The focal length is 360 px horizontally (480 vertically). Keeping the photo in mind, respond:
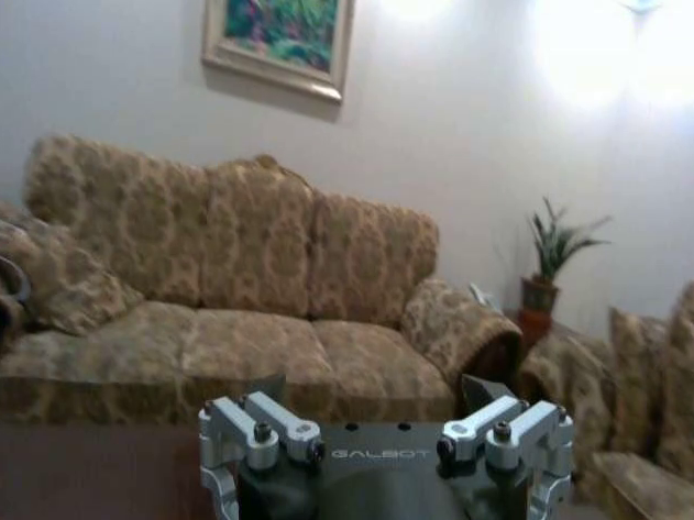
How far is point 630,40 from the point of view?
2.730 m

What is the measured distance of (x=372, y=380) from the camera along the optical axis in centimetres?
142.8

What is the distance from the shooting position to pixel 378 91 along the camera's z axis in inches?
89.22

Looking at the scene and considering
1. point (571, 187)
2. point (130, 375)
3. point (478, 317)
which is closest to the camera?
point (130, 375)

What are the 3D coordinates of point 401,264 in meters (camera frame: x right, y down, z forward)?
(0.317, 0.018, 2.063)

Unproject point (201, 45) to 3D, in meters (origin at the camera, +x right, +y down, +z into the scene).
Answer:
(-0.792, -0.878, 1.961)

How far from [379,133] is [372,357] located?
3.922ft

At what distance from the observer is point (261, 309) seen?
72.46 inches

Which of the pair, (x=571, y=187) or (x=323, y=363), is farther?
(x=571, y=187)

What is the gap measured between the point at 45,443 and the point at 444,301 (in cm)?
157.2

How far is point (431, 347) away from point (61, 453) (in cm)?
141.1

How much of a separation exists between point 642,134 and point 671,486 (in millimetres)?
2436

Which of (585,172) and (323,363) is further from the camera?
(585,172)

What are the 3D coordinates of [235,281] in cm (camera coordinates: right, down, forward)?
(-56.0, 8.3, 181.0)

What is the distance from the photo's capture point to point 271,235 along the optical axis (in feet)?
6.149

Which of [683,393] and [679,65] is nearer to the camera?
[683,393]

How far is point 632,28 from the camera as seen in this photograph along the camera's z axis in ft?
8.945

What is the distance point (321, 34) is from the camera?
2107mm

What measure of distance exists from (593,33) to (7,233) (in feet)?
11.547

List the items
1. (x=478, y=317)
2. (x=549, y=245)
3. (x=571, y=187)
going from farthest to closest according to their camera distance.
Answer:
(x=571, y=187), (x=549, y=245), (x=478, y=317)

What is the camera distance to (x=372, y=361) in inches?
60.45

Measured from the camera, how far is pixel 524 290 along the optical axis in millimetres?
2567

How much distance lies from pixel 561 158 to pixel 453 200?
95.4 centimetres
